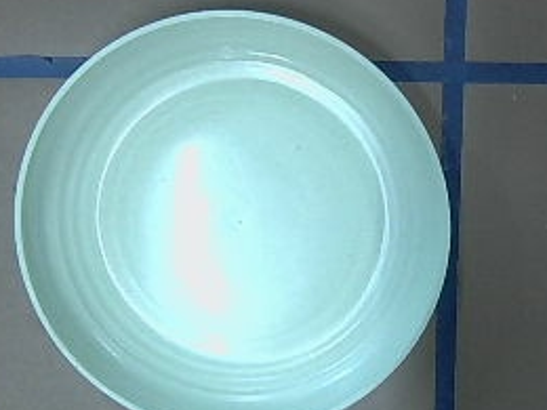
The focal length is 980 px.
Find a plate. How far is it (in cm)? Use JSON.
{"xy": [234, 221], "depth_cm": 46.4}
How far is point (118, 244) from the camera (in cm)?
46.4
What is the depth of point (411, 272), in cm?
45.7
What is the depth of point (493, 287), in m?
0.477
